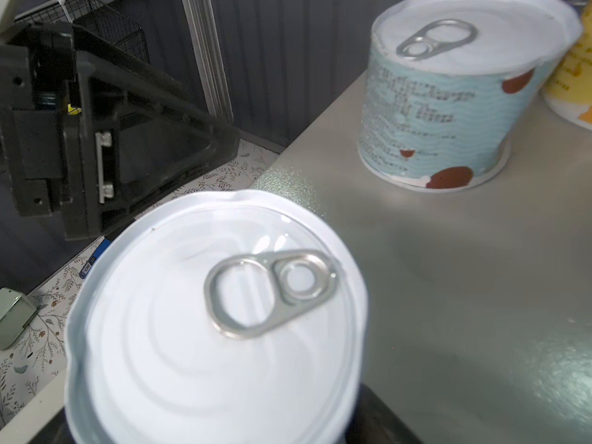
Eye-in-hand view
The estimated depth of the spot at pixel (71,105) from the camera is 106 mm.
In the real scene, the spot at pixel (532,85) and the spot at pixel (95,386) are separated by 177 mm, point to point.
The distance from the camera to the spot at pixel (138,206) comes out to 131 mm.
Of the spot at pixel (532,85) and the spot at pixel (95,386), the one farther from the camera is the spot at pixel (532,85).
When the spot at pixel (500,337) and the spot at pixel (485,10) are compared by camera distance, the farther is the spot at pixel (485,10).
